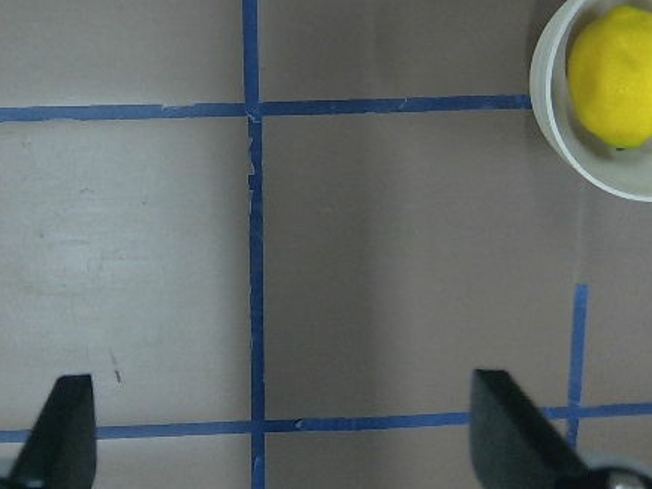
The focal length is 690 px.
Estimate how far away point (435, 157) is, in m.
0.49
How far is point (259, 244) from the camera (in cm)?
49.8
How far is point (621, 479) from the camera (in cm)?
10.3
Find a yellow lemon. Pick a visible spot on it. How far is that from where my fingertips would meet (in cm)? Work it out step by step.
Where the fingertips would meet: at (279, 393), depth ~ 16.0 cm
Yellow lemon: at (625, 63), depth ~ 42.8 cm
Forward = object depth - fingertip depth = 42.8 - 16.0 = 26.8 cm
Right of the fingertips ~ 23.5 cm
Down from the fingertips ~ -10.8 cm
Straight-line distance = sqrt(forward**2 + right**2 + down**2) = sqrt(26.8**2 + 23.5**2 + (-10.8)**2) = 37.2 cm
